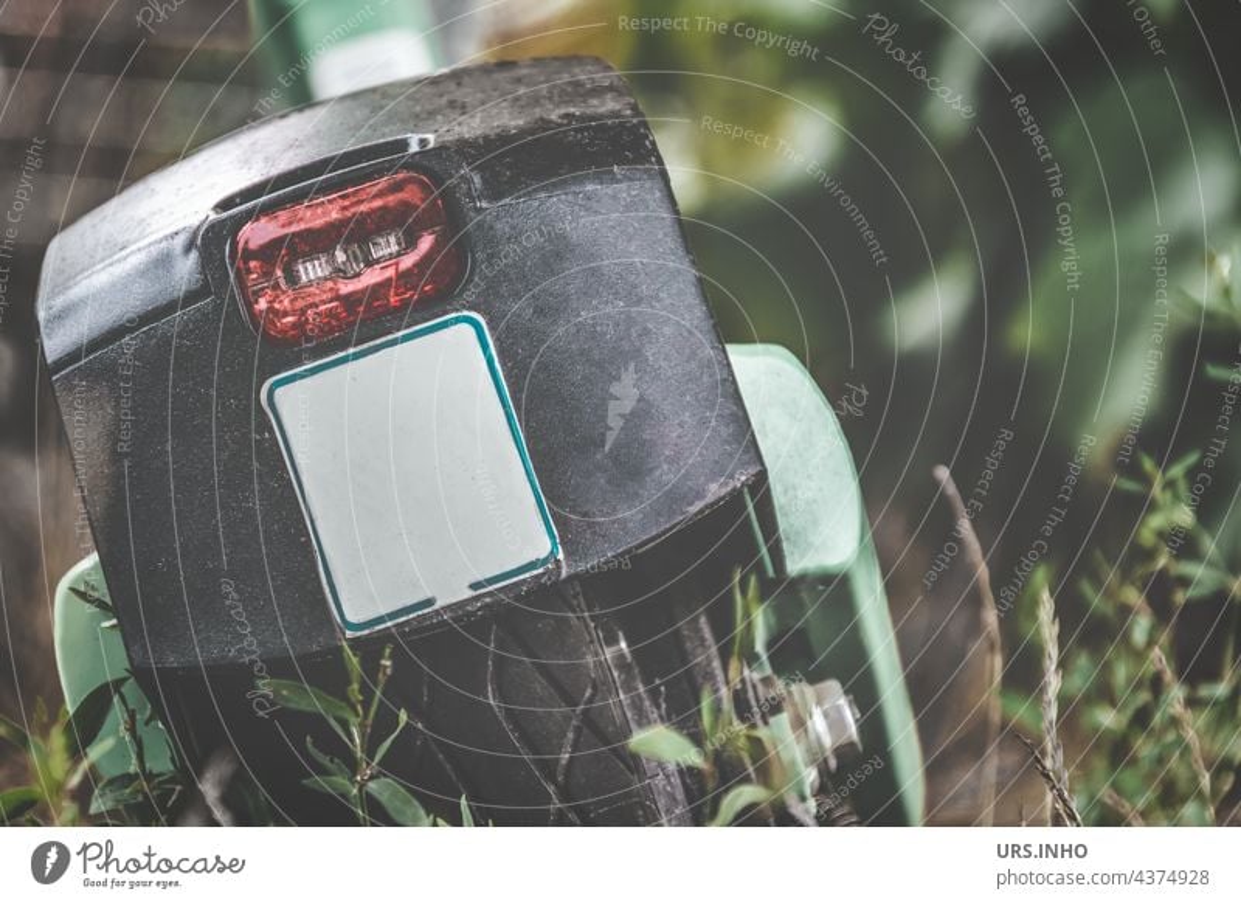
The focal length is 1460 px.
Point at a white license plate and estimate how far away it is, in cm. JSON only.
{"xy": [411, 472], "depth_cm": 35.0}
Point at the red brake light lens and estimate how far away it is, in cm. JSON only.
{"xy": [346, 258], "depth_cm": 34.6}
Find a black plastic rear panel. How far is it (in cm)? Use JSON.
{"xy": [523, 276], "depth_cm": 34.8}
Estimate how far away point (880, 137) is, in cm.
36.6
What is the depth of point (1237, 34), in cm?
37.3
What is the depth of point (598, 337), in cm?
35.1
